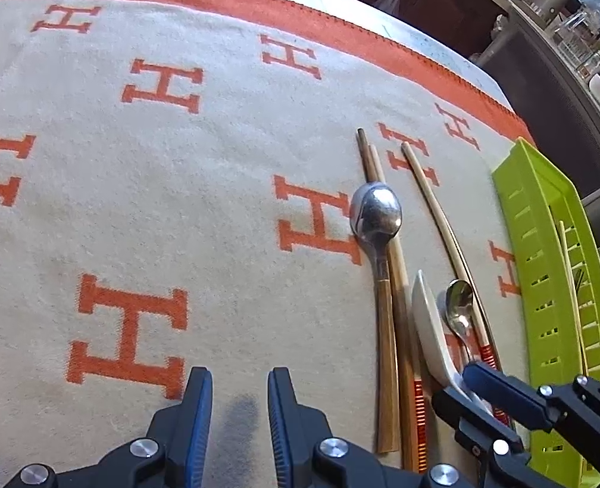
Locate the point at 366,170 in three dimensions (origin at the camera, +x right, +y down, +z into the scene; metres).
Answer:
(0.042, -0.046, 0.225)

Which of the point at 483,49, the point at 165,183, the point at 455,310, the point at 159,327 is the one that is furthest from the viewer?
the point at 483,49

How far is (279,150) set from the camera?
202 mm

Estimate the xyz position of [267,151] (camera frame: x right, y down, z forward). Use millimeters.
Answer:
(-17, -52, 198)

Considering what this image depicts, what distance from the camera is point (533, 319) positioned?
0.760 feet

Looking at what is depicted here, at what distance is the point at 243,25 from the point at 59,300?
0.25 meters

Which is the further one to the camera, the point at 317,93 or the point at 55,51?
the point at 317,93

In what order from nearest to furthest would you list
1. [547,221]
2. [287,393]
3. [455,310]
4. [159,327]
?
[287,393] < [159,327] < [455,310] < [547,221]

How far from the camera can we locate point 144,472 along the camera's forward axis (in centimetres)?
6.2

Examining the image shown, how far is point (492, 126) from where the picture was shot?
1.211 ft

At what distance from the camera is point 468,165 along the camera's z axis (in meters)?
0.29

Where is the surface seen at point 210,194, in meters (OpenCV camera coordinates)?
(-0.042, -0.024, 0.171)

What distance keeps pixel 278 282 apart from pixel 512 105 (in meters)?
0.96

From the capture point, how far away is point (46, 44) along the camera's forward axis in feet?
0.57

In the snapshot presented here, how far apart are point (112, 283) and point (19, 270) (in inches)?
1.65

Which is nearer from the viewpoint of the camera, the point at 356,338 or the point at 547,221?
the point at 356,338

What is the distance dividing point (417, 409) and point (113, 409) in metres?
0.14

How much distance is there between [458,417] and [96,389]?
0.16m

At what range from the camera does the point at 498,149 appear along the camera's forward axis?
0.34 m

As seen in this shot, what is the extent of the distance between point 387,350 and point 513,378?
73 mm

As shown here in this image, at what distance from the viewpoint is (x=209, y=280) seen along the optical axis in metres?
0.15

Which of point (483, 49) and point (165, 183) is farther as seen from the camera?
point (483, 49)

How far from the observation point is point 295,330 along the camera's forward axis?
15.8cm
